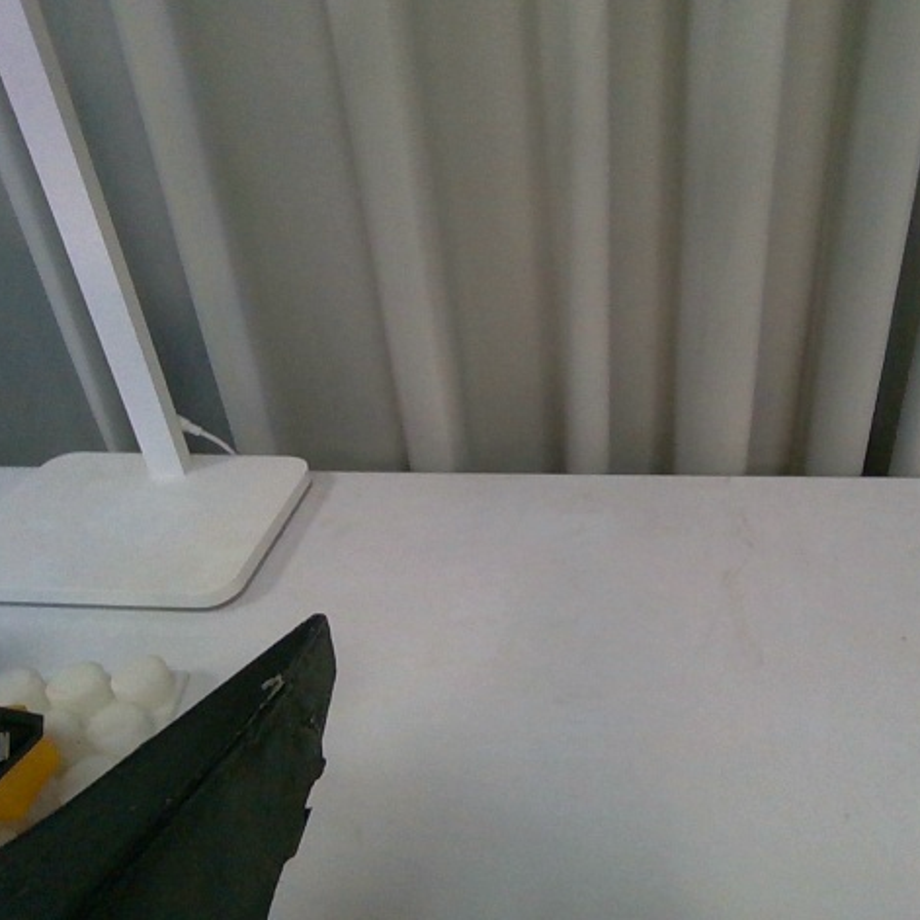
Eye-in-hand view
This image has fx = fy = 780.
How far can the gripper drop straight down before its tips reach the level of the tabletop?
The tips are 243 mm up.
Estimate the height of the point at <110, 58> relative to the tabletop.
It's 300 mm up.
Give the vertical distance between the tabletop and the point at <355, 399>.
It's 35 mm up.
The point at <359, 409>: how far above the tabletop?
Its height is 25 mm.
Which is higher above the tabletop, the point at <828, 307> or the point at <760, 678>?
The point at <828, 307> is higher.
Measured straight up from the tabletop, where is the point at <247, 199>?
Its height is 204 mm.
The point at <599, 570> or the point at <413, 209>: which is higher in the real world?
The point at <413, 209> is higher.
